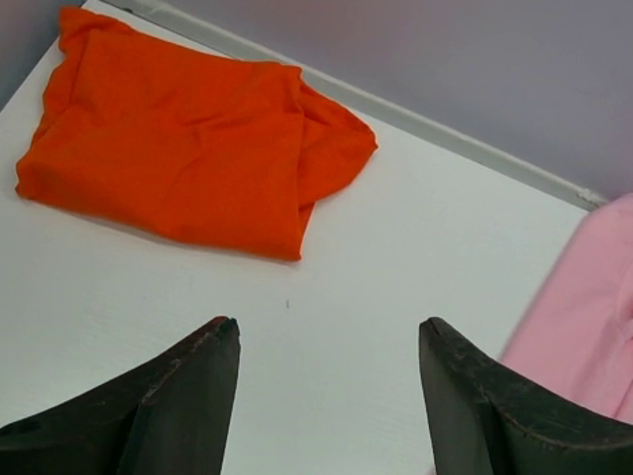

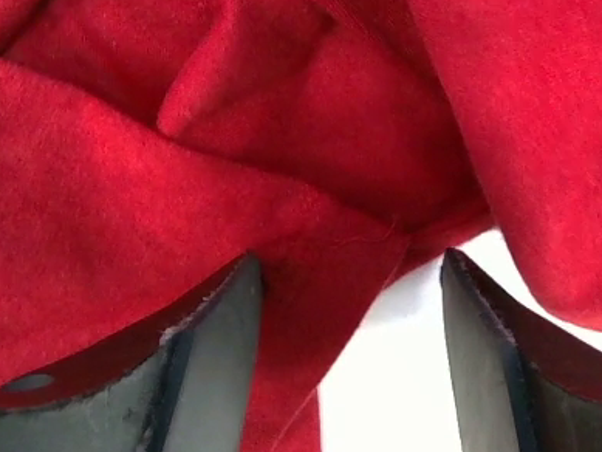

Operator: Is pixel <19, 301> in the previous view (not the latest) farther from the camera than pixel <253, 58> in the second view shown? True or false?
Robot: true
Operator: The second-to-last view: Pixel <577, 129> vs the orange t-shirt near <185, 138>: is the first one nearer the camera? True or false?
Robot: false
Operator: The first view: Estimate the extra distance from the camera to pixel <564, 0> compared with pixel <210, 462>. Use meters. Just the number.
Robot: 0.35
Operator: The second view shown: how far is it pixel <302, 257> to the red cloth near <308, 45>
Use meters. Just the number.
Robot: 0.05
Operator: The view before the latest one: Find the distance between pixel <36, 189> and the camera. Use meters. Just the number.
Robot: 0.43
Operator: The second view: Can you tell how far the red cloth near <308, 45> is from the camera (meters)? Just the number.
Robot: 0.13
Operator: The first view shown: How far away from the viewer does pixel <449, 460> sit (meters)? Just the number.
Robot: 0.10
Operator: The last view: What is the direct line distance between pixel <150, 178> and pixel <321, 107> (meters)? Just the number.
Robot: 0.04
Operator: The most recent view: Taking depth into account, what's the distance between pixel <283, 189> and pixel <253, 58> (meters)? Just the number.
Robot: 0.03
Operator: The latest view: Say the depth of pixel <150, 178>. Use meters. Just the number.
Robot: 0.13
